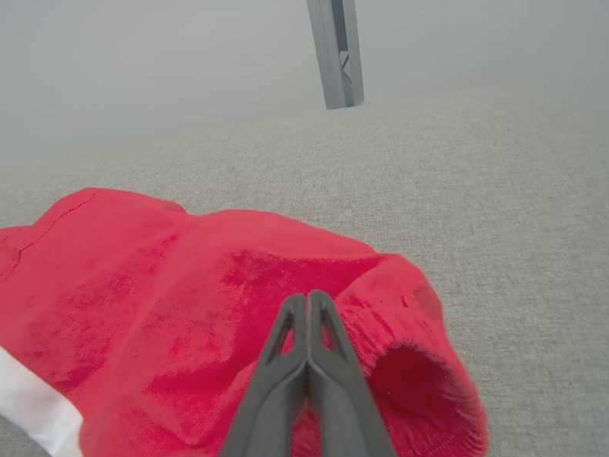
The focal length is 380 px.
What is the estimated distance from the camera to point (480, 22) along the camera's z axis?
0.594 meters

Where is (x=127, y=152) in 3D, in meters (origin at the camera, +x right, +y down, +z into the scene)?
(-0.189, -0.080, 0.415)

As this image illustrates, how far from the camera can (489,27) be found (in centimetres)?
59.6

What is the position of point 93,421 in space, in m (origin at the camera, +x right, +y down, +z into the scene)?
(-0.071, 0.064, 0.120)

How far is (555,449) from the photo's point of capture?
0.406 ft

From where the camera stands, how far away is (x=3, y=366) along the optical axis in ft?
0.467

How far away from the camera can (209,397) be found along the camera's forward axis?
11.4 centimetres

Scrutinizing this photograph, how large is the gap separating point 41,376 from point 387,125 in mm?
295

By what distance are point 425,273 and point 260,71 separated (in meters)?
0.577

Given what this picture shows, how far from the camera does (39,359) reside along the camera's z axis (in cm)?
14.6

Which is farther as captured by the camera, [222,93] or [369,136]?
[222,93]

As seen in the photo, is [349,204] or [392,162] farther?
[392,162]

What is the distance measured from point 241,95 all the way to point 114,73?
0.228 metres

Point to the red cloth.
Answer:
(156, 295)

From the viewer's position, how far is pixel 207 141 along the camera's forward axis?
38.9cm

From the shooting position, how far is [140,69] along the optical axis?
693mm

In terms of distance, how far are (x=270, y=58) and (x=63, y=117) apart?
17.16 inches

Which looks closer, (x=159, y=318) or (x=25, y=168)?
(x=159, y=318)
